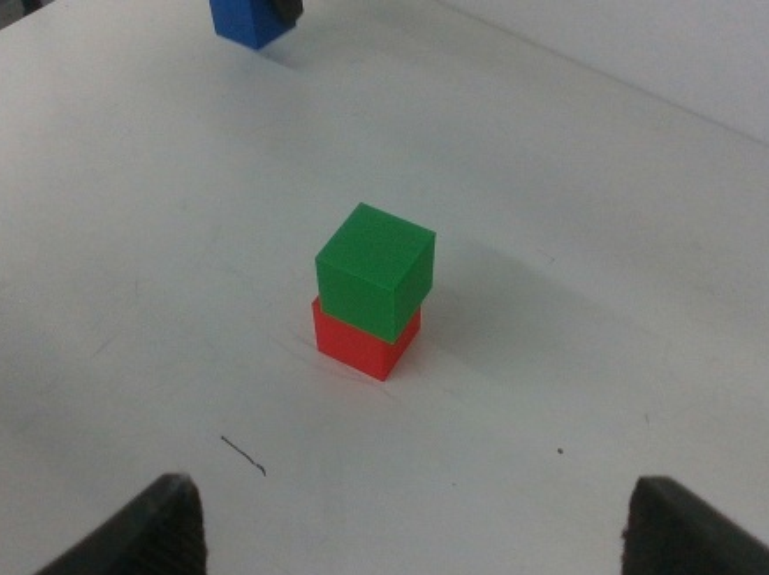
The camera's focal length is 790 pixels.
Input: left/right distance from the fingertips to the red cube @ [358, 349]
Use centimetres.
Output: Left by 1.7cm
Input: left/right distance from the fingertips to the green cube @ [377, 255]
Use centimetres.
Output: Left by 0.5cm
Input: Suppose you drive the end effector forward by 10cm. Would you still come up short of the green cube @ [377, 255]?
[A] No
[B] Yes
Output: B
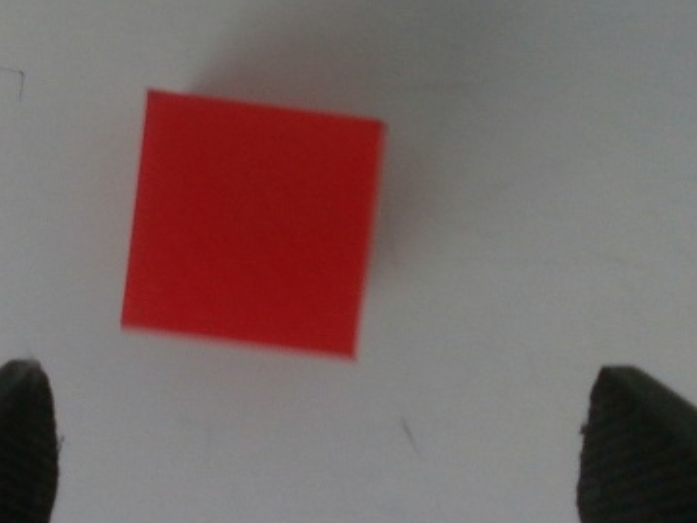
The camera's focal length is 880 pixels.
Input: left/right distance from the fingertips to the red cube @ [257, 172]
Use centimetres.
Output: Left by 0.9cm
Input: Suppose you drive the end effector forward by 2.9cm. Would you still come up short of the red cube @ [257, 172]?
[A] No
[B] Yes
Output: B
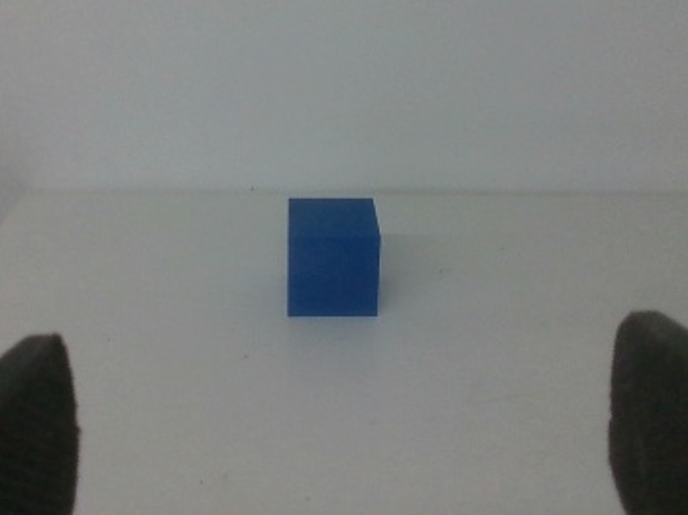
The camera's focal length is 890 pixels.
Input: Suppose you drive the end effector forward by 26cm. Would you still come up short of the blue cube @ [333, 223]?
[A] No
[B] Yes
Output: B
